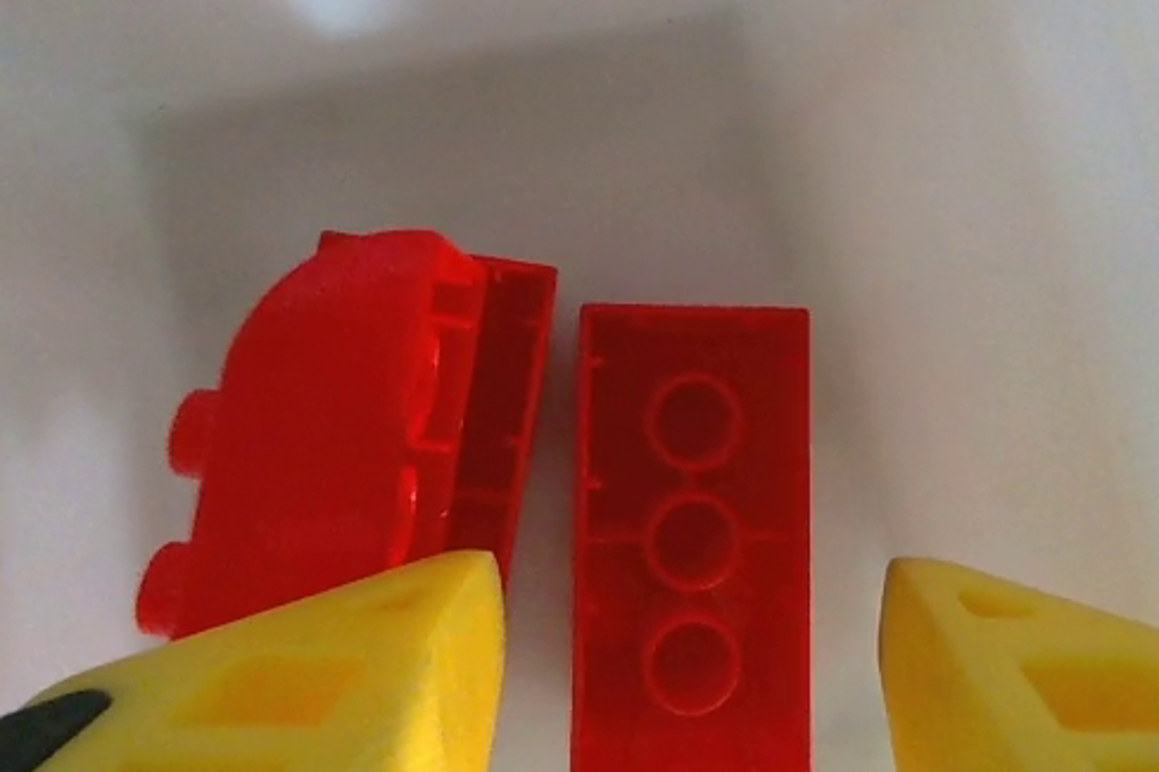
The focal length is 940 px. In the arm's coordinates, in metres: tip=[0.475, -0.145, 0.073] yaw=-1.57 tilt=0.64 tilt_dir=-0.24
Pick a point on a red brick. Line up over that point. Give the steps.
Red brick: pixel (689, 538)
Going straight down, the gripper lands at: (654, 560)
Gap right in the picture ≈ 0.004 m
Gap up in the picture ≈ 0.003 m
Picture right, in the arm's axes = (cos(yaw), sin(yaw)) = (cos(-1.57), sin(-1.57)) = (0.001, -1.000)
Picture up, in the arm's axes = (-sin(yaw), cos(yaw)) = (1.000, 0.001)
Move = gap right × picture right + gap up × picture up = 0.004 × (0.001, -1.000) + 0.003 × (1.000, 0.001) = (0.003, -0.004) m
New position = tip + move = (0.475, -0.145) + (0.003, -0.004) = (0.478, -0.149) m
Length of the move = √(0.003² + (-0.004)²) = 0.005 m
Lined up before moving (within 0.02 m)? 0.005 < 0.02, so yes
